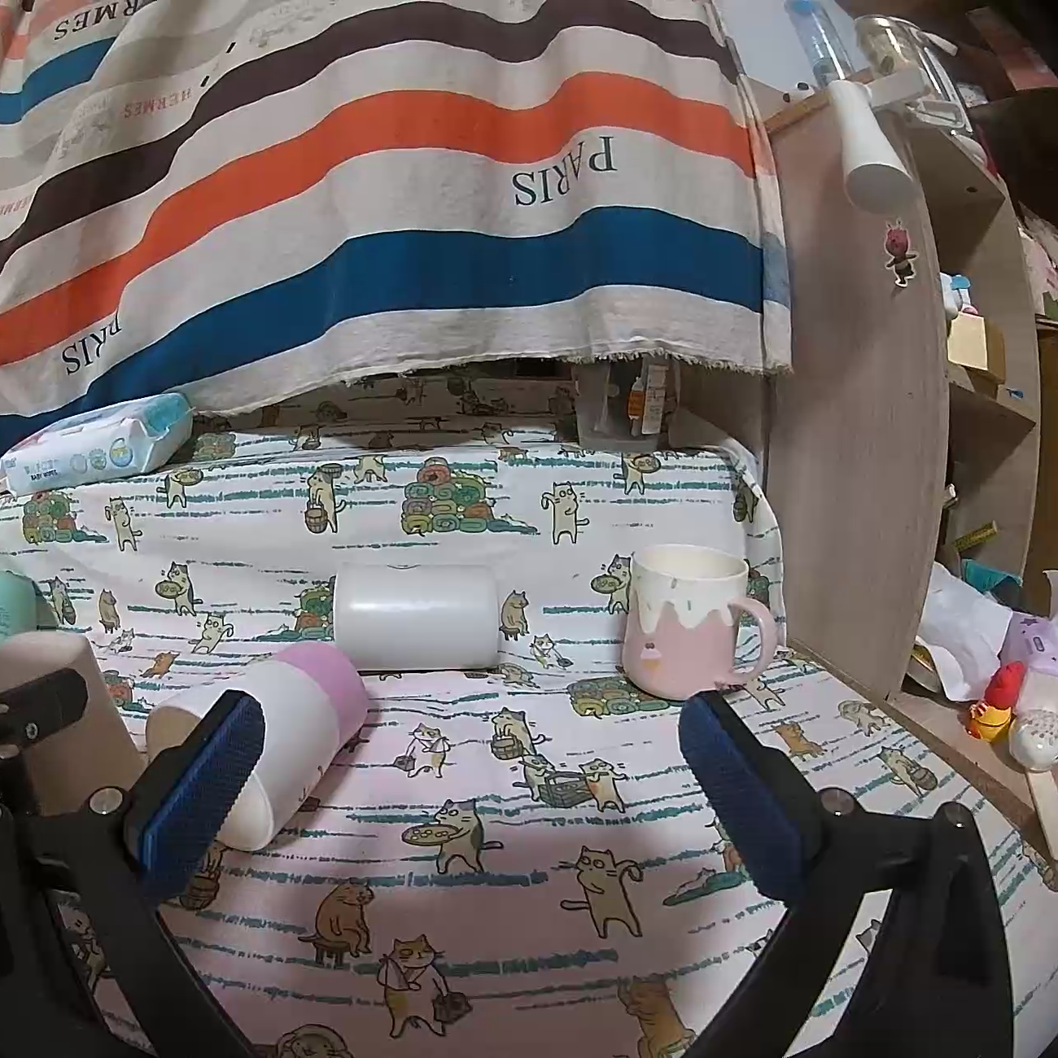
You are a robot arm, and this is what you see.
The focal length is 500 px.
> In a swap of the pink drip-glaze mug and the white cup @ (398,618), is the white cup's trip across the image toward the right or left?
Right
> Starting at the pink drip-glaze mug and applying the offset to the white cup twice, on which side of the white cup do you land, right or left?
Left
